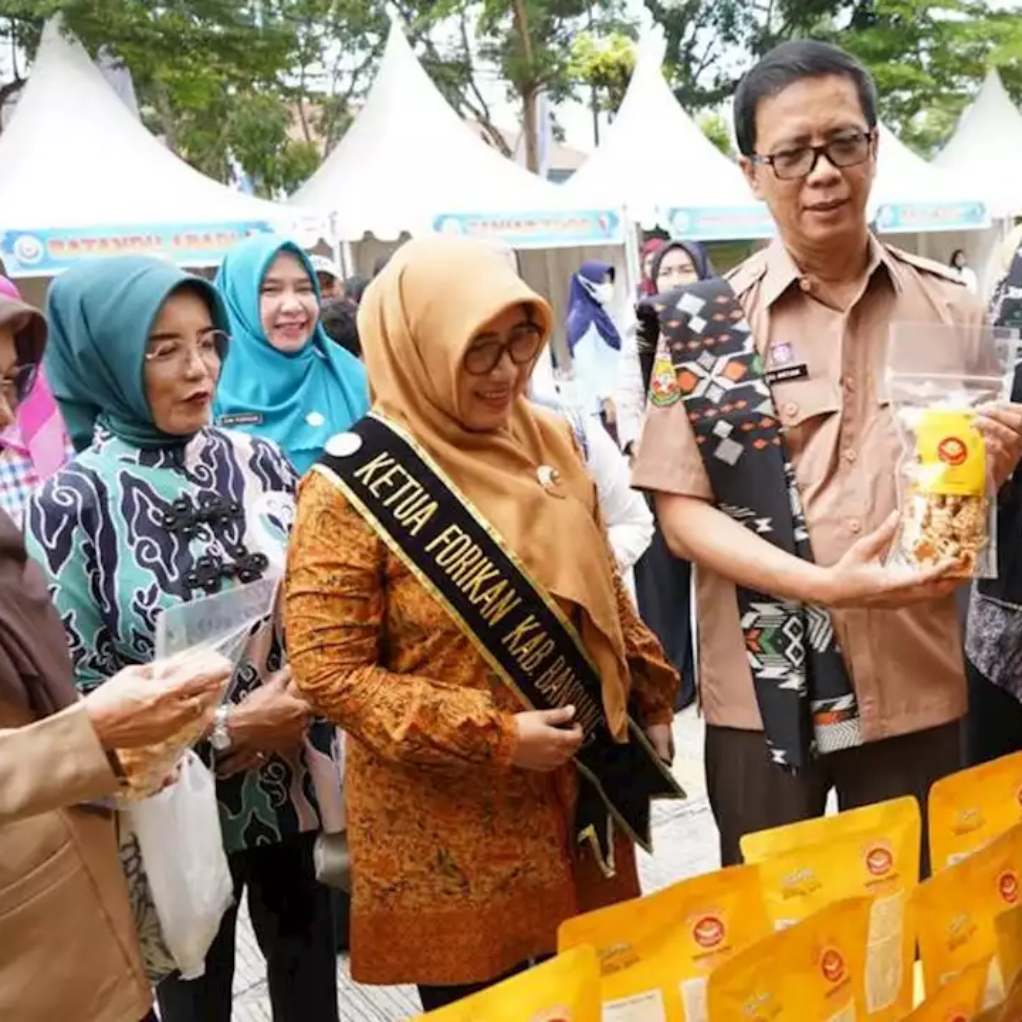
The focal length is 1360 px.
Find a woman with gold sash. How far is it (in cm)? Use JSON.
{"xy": [450, 667], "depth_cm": 145.8}
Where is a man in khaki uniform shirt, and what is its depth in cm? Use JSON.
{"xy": [832, 464], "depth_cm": 153.6}
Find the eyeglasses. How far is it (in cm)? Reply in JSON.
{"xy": [814, 154], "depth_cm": 146.2}
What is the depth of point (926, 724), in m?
1.555
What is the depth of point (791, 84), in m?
1.455
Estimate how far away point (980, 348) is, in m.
1.425
